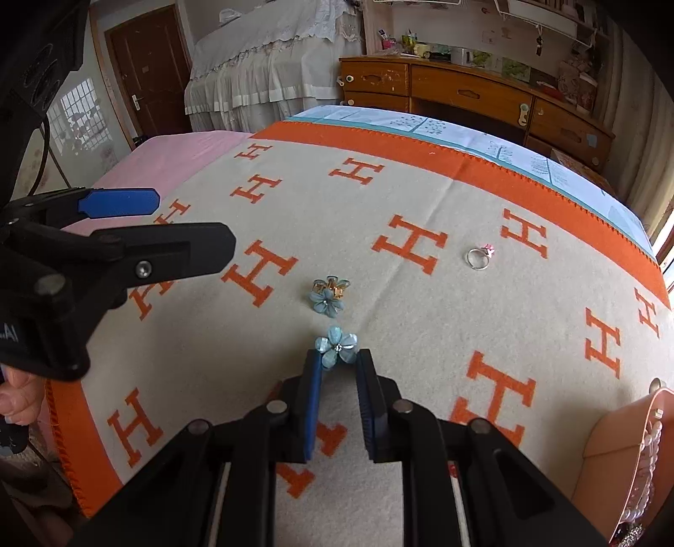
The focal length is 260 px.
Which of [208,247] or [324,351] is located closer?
[208,247]

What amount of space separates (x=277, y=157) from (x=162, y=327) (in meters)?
0.241

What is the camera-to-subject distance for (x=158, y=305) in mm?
171

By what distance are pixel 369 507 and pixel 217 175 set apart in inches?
14.38

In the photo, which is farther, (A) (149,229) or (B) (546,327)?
(B) (546,327)

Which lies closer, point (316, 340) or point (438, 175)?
point (316, 340)

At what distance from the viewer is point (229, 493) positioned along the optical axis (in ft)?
0.129

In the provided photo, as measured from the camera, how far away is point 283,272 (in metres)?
0.175

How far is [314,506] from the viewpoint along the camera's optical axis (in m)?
0.090

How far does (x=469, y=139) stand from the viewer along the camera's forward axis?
0.294 metres

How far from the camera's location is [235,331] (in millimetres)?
151

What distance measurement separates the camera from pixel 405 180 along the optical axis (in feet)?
0.745

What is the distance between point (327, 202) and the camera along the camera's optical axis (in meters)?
0.217

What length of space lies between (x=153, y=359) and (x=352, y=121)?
411 mm

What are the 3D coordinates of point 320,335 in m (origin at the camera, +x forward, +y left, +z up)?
(0.144, 0.010, -0.026)

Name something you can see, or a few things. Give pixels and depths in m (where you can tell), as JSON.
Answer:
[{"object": "H-patterned blanket", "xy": [421, 202], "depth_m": 0.205}, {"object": "peach box", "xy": [614, 442]}, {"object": "pale blue flower earring", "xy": [337, 347], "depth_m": 0.132}, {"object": "gold clasp", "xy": [329, 295], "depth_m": 0.146}, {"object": "pink stone", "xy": [479, 257], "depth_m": 0.164}]

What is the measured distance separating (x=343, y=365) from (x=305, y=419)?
0.063 m

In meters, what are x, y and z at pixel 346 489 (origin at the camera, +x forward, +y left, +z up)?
(0.094, -0.004, -0.093)
